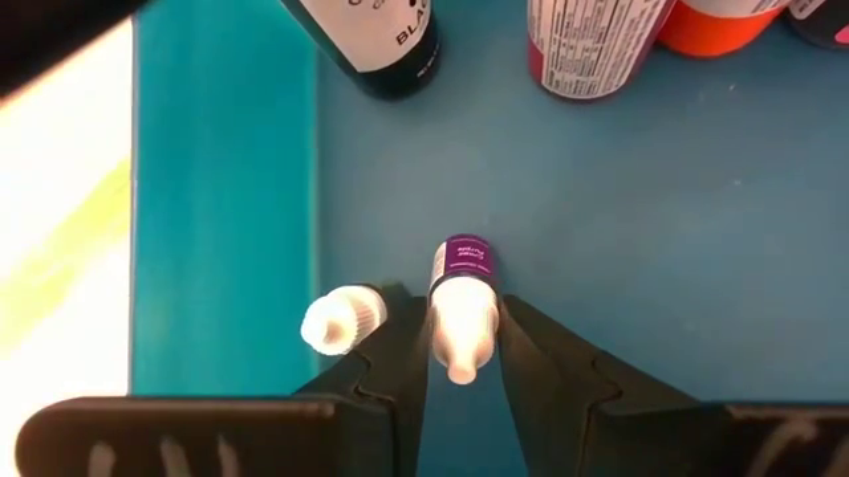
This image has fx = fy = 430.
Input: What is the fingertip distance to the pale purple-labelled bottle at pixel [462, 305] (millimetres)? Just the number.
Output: 13
